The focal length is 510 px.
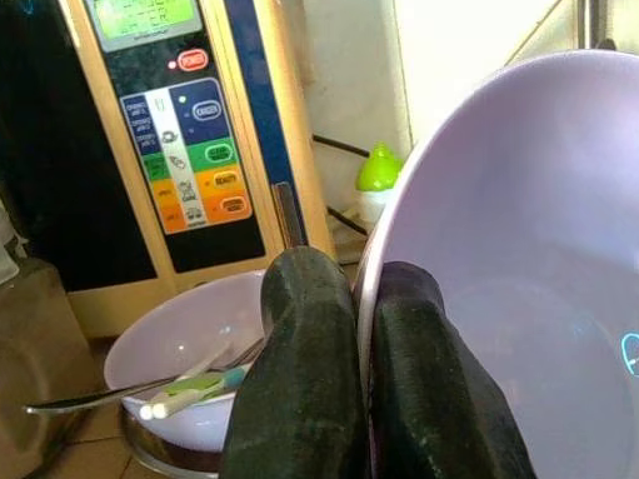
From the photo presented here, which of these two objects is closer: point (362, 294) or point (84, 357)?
point (362, 294)

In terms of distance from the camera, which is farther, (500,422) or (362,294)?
(362,294)

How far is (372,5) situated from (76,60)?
27.3 centimetres

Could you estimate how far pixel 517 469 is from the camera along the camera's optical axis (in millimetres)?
56

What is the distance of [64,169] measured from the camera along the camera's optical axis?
1.175 feet

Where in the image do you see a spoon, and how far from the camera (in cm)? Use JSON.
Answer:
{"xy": [126, 389], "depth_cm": 25.6}

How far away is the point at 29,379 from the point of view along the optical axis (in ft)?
0.947

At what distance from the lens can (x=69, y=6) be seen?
32.5cm

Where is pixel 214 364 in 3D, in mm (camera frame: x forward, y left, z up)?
(311, 65, -78)

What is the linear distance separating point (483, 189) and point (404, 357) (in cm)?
7.8

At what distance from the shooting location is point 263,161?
1.171ft

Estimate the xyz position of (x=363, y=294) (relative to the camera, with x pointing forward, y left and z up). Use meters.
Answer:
(0.085, -0.007, -0.009)

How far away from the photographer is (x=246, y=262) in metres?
0.380

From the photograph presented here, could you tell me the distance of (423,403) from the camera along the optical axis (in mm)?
60

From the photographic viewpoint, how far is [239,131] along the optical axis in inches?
13.77

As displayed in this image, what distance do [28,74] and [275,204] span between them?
0.186 metres

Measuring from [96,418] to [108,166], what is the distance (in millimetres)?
174

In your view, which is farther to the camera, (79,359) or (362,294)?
(79,359)
